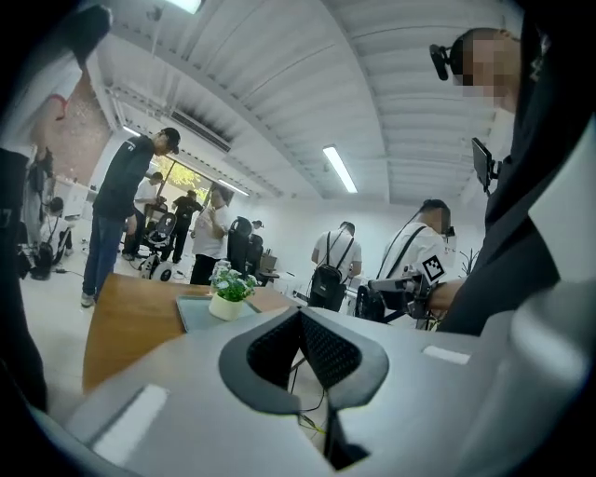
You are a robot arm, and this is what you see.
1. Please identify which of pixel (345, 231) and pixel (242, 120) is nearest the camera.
pixel (345, 231)
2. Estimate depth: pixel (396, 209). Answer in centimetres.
275 centimetres
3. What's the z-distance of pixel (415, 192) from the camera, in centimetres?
234 centimetres
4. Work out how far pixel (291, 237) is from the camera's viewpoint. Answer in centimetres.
416 centimetres
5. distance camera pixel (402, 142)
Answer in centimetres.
148 centimetres
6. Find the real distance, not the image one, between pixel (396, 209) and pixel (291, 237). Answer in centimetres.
285 centimetres
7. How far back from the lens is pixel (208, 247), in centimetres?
139 centimetres
